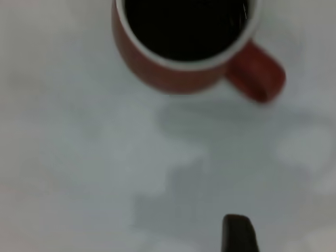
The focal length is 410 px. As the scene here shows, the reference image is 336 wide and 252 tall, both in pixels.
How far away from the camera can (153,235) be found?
0.313m

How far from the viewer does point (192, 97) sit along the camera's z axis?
0.319 metres

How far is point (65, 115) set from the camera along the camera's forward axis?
312 millimetres

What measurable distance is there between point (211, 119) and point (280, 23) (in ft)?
0.306

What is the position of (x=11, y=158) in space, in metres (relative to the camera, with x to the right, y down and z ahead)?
(-0.117, 0.024, 0.307)

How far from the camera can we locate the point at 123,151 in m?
0.314

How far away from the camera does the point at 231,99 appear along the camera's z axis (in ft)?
1.054

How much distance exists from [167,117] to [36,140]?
0.330ft

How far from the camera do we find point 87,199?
1.018 feet

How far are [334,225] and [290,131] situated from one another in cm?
8.1

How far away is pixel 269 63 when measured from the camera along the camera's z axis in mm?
263

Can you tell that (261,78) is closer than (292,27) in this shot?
Yes

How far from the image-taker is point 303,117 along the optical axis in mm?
325

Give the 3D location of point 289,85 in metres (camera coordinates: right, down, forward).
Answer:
(0.095, -0.032, 0.325)

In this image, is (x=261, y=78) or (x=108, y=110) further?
(x=108, y=110)

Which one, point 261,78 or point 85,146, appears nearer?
point 261,78

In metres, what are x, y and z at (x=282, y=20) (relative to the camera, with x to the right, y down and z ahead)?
(0.090, -0.083, 0.327)

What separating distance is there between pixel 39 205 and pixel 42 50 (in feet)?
0.381

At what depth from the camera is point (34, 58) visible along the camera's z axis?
312mm

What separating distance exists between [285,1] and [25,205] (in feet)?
0.829

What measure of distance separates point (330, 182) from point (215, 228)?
9.7 cm
